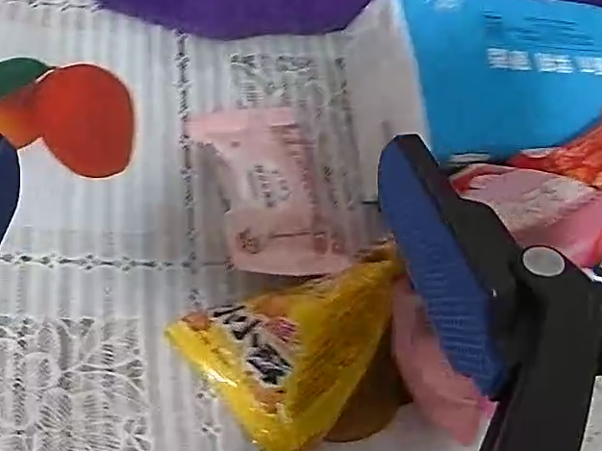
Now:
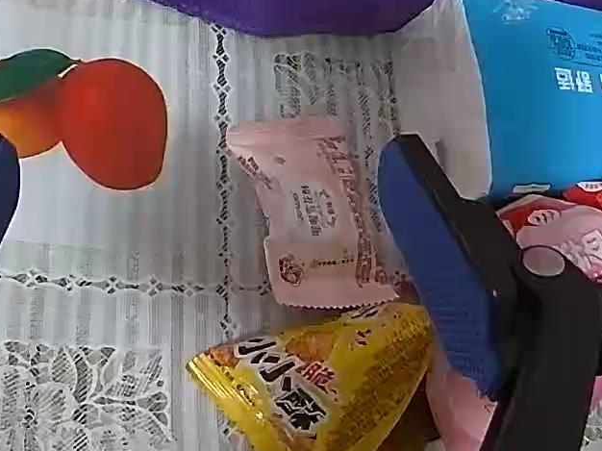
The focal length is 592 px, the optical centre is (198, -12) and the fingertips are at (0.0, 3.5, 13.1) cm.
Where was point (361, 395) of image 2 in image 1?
[321, 345]
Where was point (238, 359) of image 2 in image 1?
[212, 322]
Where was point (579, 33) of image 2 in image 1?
[514, 16]
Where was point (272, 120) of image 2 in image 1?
[230, 112]
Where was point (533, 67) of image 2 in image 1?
[467, 49]
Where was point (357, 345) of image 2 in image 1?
[316, 299]
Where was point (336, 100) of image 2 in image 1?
[289, 93]
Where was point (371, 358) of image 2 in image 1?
[328, 308]
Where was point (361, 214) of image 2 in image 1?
[314, 192]
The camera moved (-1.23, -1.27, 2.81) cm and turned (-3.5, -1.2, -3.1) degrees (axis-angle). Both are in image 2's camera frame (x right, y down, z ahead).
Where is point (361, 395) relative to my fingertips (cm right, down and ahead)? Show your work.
Same point in image 1: (321, 345)
Lens distortion: too large to triangulate
Depth by eye ≈ 14.0 cm
Right of the camera ≈ 4.8 cm
Down from the camera ≈ 12.1 cm
Offset = (right, down, depth) - fingertips = (4.8, 12.1, 14.0) - (0.0, 3.5, 13.1) = (4.8, 8.6, 0.9) cm
Between the fingers? no
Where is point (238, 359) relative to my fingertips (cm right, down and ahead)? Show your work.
Same point in image 1: (212, 322)
Lens distortion: too large to triangulate
Depth by eye ≈ 16.6 cm
Right of the camera ≈ 1.3 cm
Down from the camera ≈ 12.1 cm
Offset = (right, down, depth) - fingertips = (1.3, 12.1, 16.6) - (0.0, 3.5, 13.1) = (1.3, 8.6, 3.5) cm
Between the fingers? no
